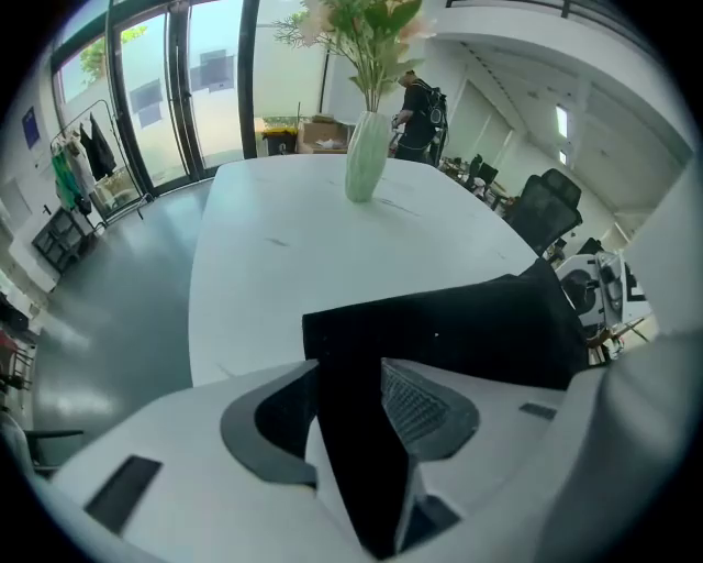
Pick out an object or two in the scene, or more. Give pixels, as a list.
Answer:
- clothes rack [84, 164]

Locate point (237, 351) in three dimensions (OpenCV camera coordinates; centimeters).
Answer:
(-8.5, 5.5, 10.6)

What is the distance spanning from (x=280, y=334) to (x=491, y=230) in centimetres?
46.1

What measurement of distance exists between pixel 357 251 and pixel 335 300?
69mm

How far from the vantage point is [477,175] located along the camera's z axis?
8.736 ft

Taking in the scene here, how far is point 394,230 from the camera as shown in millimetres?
227

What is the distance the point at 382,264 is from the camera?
183 mm

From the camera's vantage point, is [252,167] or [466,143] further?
[466,143]

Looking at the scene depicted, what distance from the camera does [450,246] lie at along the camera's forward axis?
0.232 m

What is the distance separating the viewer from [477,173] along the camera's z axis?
262.9 centimetres

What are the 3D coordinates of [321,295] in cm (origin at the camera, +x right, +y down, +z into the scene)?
(-2.6, 1.5, 14.8)

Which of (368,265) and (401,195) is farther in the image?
(401,195)

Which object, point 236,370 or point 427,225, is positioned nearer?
point 236,370

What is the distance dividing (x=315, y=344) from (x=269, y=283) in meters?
0.077

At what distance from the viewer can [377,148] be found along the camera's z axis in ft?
0.595

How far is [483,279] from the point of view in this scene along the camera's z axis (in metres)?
0.203

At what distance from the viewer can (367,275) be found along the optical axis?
0.170 m

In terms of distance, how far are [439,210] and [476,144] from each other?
5.016m
